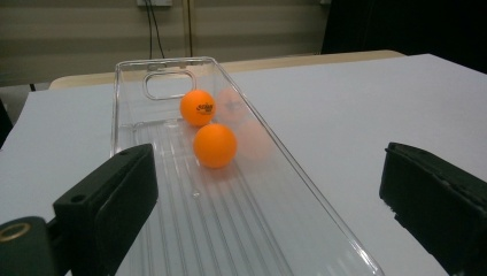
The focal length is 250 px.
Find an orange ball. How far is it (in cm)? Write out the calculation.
Pixel: (215, 140)
Endpoints: (215, 123), (215, 167)
Size in pixels = 167 - 123 = 44 px
Physical size ~ 3.9 cm
Depth = focal length * physical size / size in pixels = 250 * 3.9 / 44 = 22.2 cm
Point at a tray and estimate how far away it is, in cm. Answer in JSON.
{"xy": [244, 220], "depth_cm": 19.9}
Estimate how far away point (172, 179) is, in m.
0.227
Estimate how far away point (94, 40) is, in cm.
126.3
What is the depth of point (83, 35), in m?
1.228
